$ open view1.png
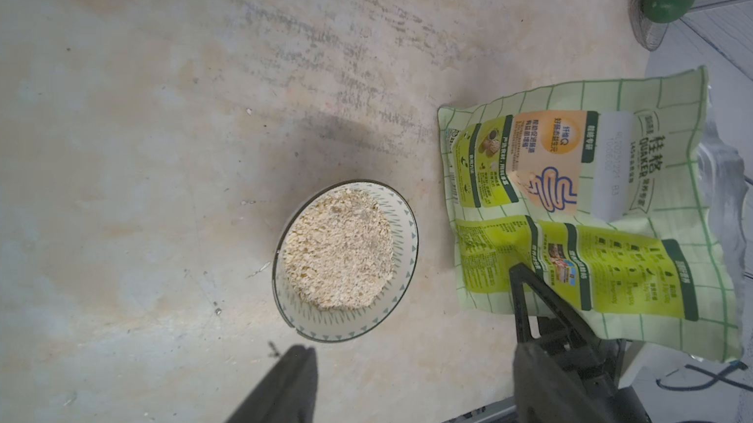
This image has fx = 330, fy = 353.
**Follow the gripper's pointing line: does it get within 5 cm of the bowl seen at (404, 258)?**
No

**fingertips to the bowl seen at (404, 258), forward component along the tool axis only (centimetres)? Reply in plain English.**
Depth-wise, along the approach, the bowl seen at (404, 258) lies in front of the fingers by 15.5 cm.

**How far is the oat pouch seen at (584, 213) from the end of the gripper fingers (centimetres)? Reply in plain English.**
The gap from the gripper tips to the oat pouch seen at (584, 213) is around 18.1 cm.

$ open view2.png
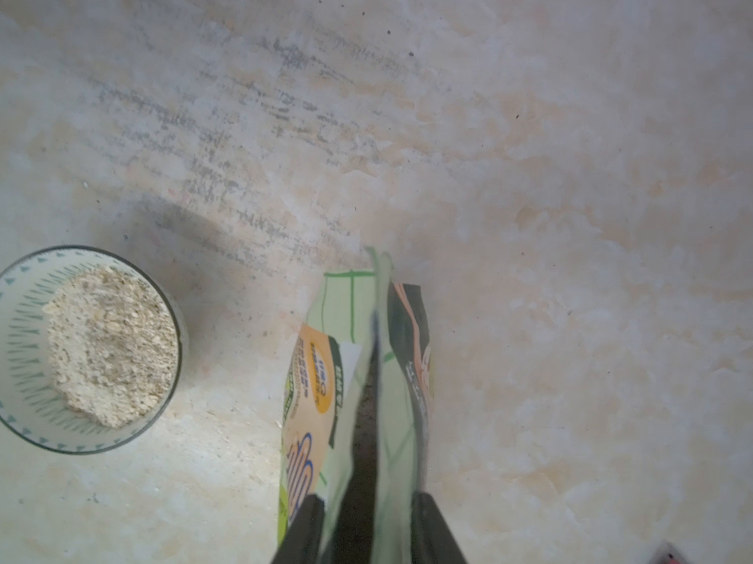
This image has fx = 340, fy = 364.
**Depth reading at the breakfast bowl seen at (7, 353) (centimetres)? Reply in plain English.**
In this image, the depth of the breakfast bowl seen at (7, 353) is roughly 20.3 cm.

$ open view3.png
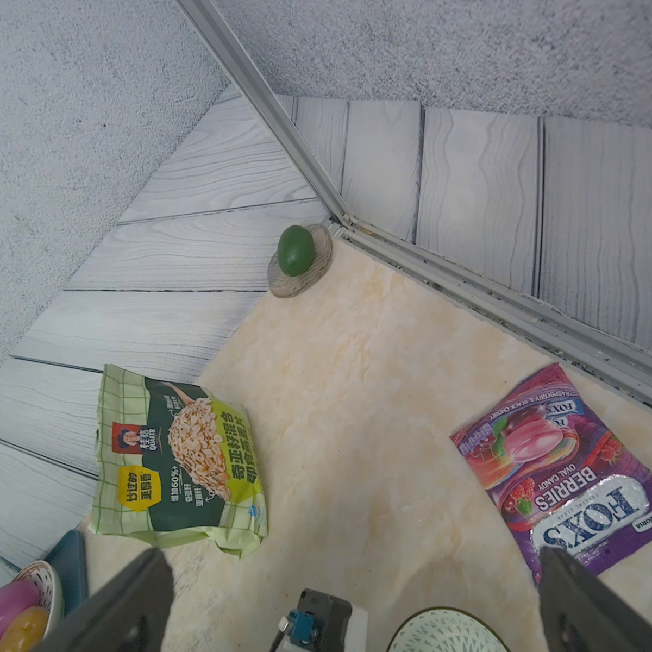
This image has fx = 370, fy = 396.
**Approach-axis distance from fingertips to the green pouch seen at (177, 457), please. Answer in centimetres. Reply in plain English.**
The along-axis distance from the fingertips to the green pouch seen at (177, 457) works out to 25.4 cm.

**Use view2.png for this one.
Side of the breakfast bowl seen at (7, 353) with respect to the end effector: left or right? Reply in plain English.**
Relative to the end effector, the breakfast bowl seen at (7, 353) falls on the left.

